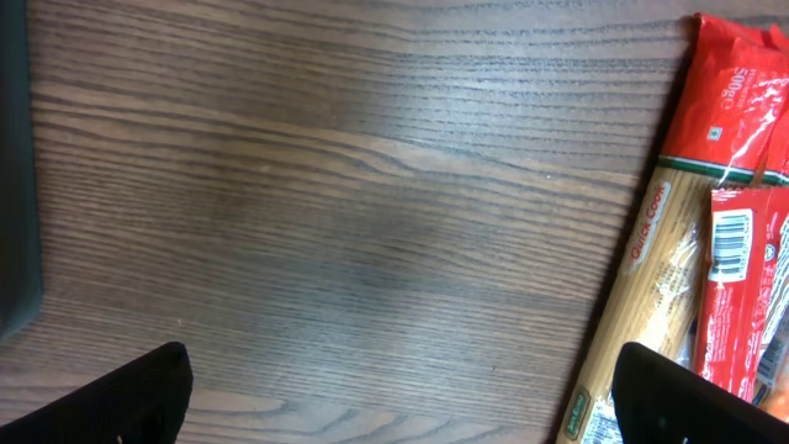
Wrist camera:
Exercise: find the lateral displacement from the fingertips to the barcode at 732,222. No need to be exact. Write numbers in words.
six inches to the right

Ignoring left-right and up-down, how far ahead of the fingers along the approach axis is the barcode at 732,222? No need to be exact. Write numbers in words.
three inches

